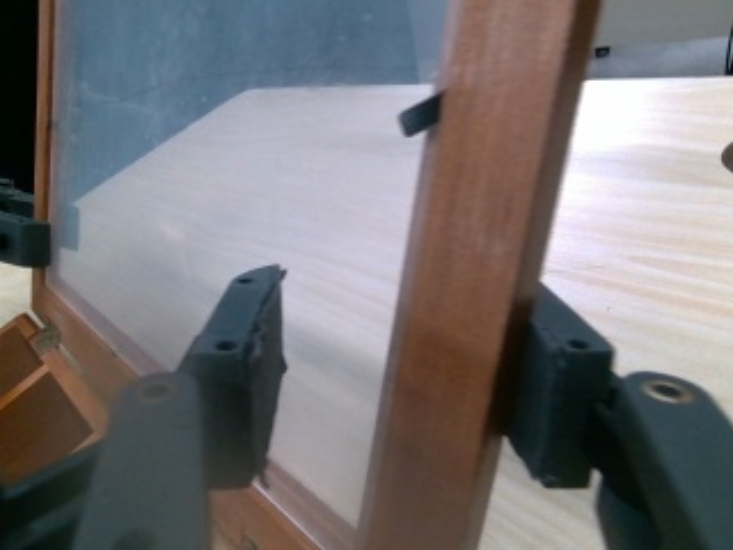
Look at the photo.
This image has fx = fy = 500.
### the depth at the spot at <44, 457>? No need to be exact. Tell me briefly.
About 206 millimeters.

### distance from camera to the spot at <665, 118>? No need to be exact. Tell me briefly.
About 303 millimeters.

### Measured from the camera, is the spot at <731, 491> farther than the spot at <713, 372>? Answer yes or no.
No

